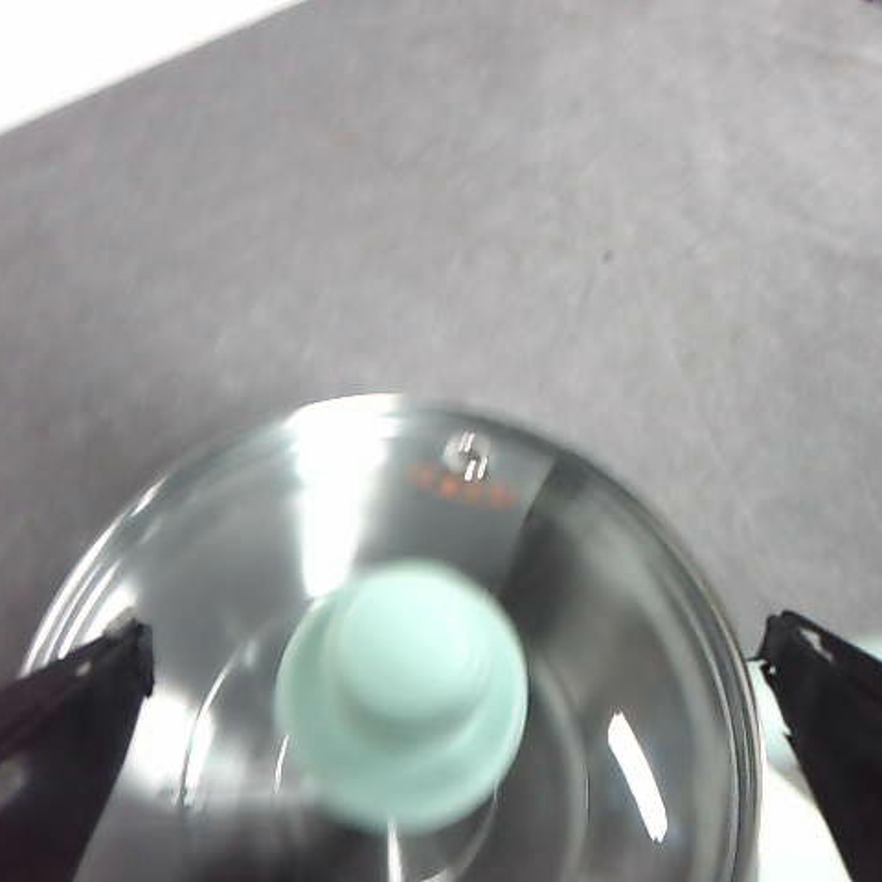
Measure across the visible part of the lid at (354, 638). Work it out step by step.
Actual size ≈ 15.7 cm
Edge pixels: (35, 640), (730, 636)
Size in the image = √((730 - 35)² + (640 - 636)²) = 695 px
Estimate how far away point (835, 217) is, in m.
0.500
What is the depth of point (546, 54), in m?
0.555
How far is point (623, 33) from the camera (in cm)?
57.7
